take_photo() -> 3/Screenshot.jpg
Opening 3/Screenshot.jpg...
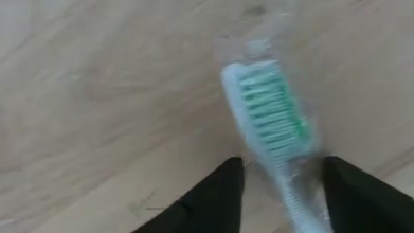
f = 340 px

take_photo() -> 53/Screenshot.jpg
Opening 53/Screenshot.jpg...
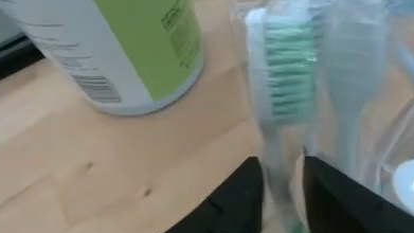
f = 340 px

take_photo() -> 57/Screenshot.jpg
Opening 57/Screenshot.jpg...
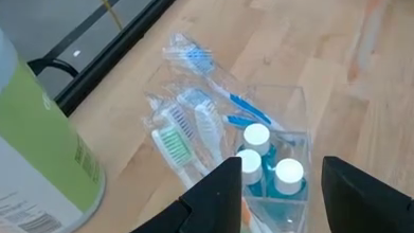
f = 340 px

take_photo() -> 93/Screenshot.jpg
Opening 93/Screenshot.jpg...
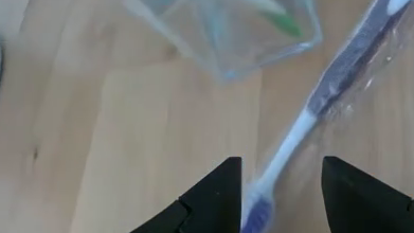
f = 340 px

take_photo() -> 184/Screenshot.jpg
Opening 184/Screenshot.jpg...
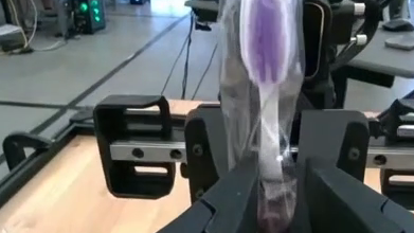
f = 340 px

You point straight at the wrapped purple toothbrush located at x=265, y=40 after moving 0.2 inches left and 1.5 inches up.
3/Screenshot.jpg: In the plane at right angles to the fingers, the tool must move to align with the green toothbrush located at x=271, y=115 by 0.1 inches left and 0.9 inches up.
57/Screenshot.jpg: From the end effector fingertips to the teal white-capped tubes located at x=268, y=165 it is 7.2 inches.
